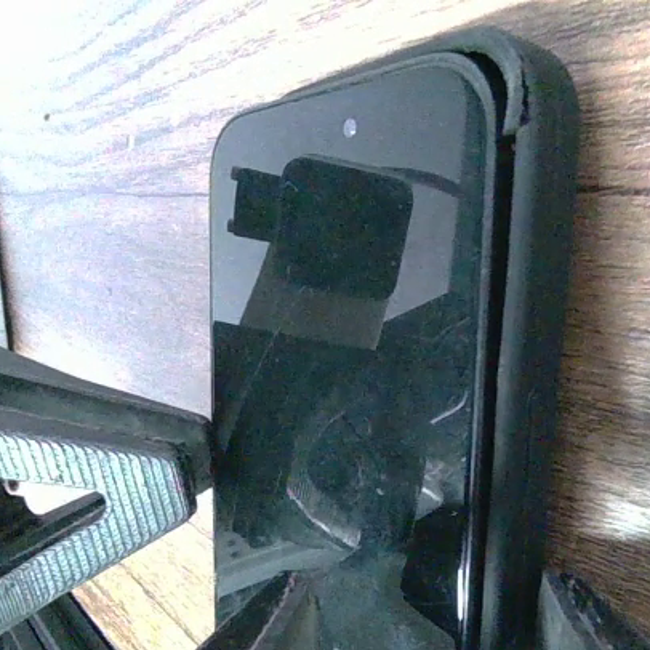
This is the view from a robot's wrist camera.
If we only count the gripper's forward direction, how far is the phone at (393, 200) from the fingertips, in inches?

1.1 in

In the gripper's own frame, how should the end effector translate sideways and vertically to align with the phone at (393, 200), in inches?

left 0.2 in / up 2.2 in

